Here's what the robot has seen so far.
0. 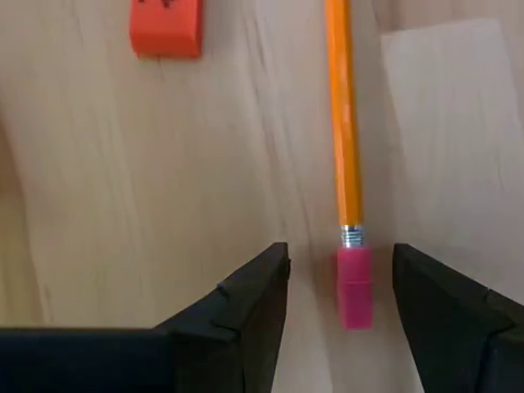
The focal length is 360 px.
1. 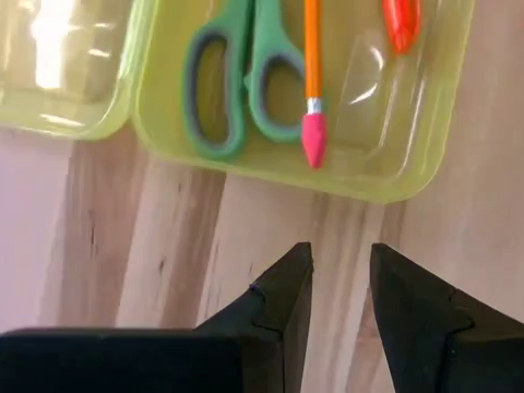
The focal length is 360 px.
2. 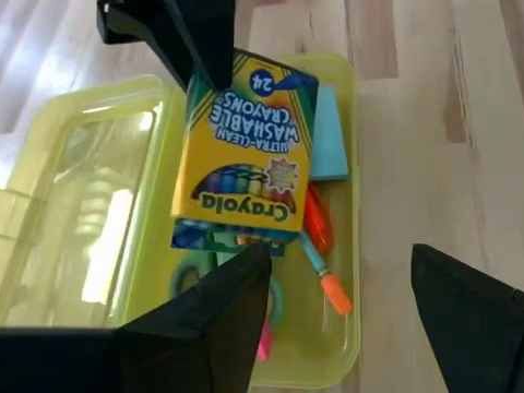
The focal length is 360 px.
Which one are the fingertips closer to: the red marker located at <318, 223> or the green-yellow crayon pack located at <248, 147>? The green-yellow crayon pack.
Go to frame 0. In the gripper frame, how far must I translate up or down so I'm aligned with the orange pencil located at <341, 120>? Up: 41 millimeters.
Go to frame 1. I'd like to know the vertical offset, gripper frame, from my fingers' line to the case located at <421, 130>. Up: 26 millimeters.
